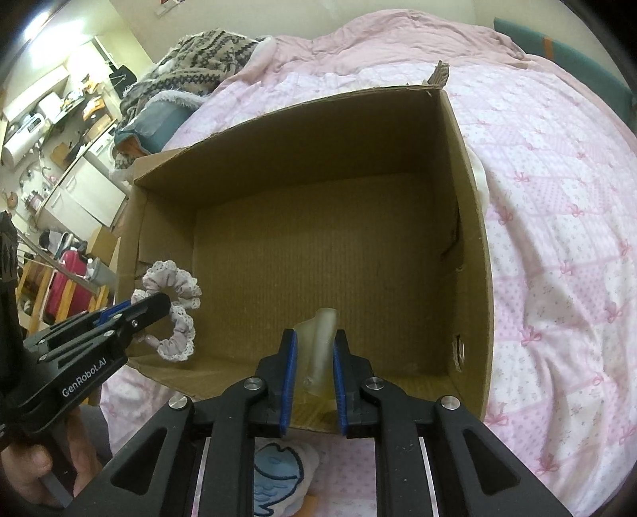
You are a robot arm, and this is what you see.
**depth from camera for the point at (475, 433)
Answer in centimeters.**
Around 4.8 centimeters

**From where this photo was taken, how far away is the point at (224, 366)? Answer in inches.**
Around 8.1 inches

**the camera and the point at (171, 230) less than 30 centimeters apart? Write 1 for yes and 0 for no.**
1

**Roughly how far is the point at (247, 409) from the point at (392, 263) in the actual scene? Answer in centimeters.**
Around 16.3 centimeters

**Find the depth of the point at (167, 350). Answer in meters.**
Around 0.162 meters

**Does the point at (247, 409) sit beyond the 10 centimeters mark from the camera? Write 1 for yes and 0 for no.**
0

